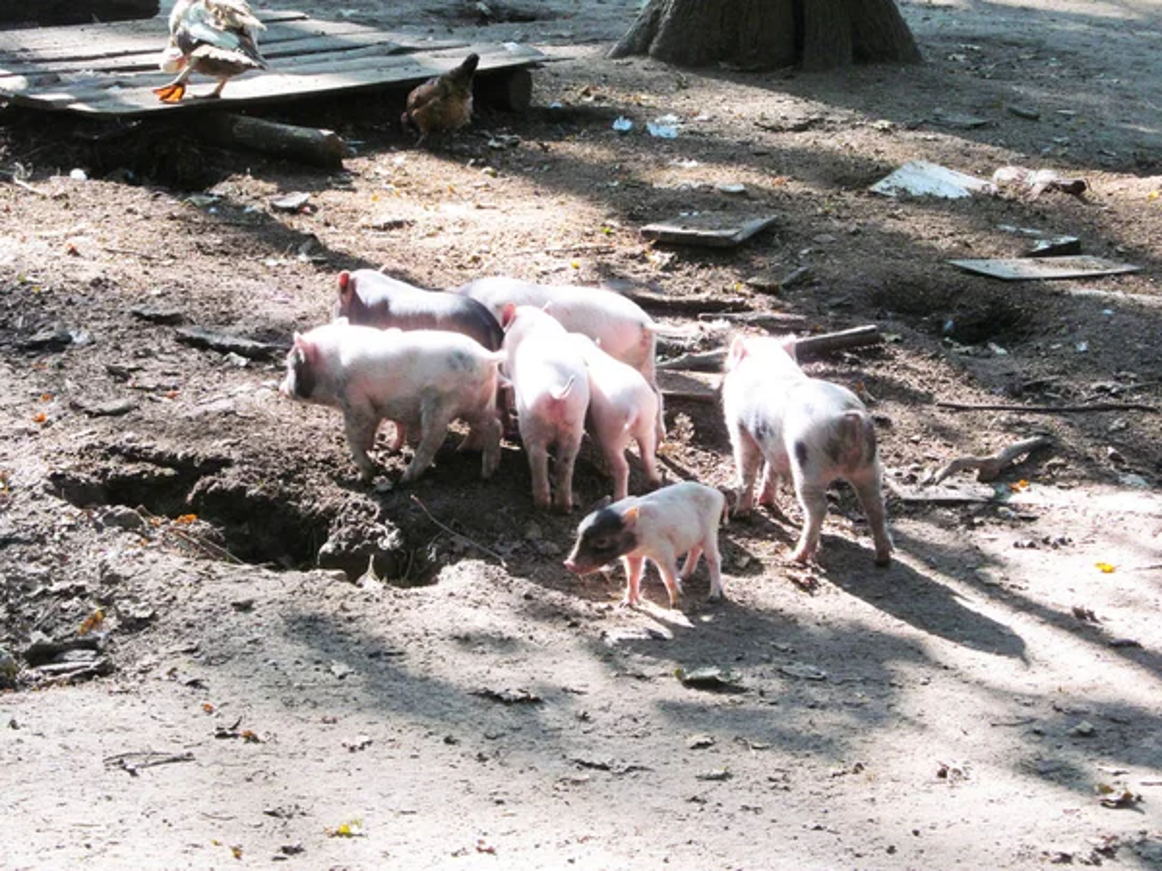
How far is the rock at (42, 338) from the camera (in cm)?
746.7
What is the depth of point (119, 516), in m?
5.969
